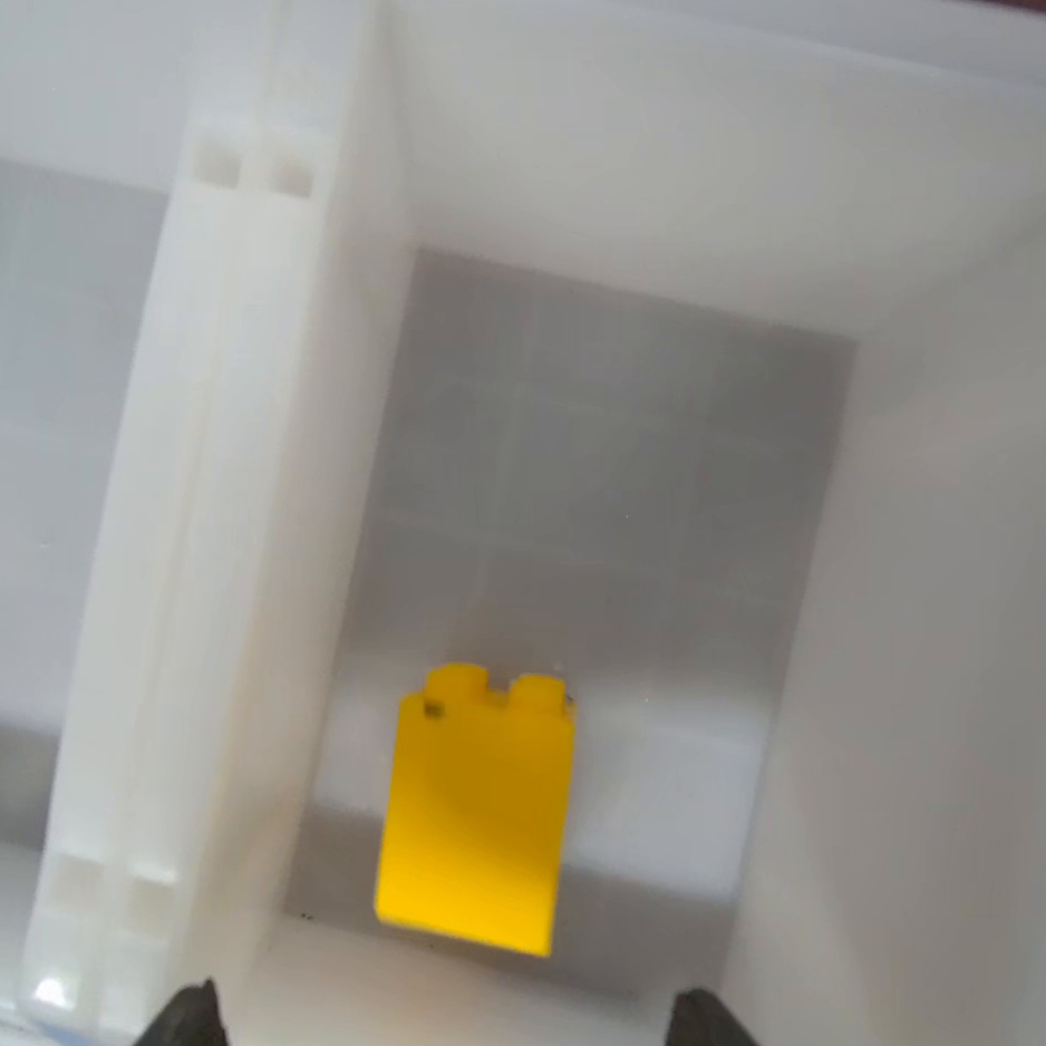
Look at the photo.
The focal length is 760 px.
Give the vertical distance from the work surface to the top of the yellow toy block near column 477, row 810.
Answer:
about 3.8cm
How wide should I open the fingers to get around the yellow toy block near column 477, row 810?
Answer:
about 3.2cm
